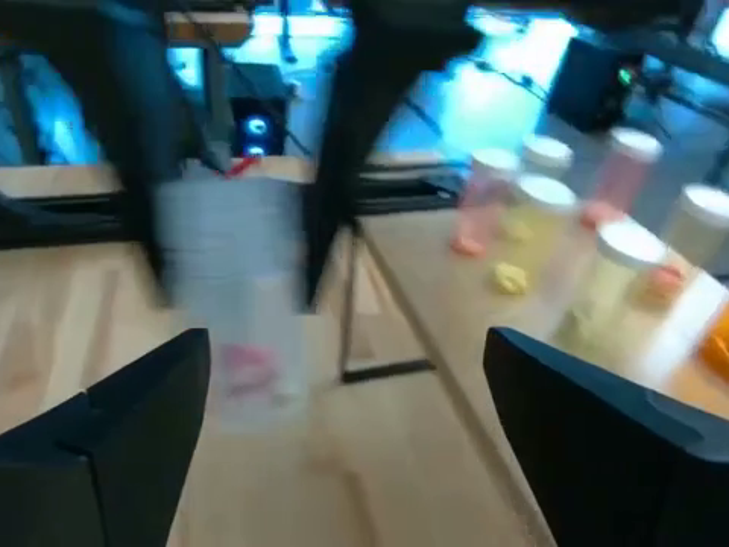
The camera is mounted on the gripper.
1. Someone sharing the camera's viewpoint is told to glance toward the white cap at <631, 245>. With 12 o'clock straight ahead, should they glance nearer 9 o'clock or 3 o'clock?
3 o'clock
2. Compared with the left side of the image, does the right side show less or more of the white cap at <631, 245>?
more
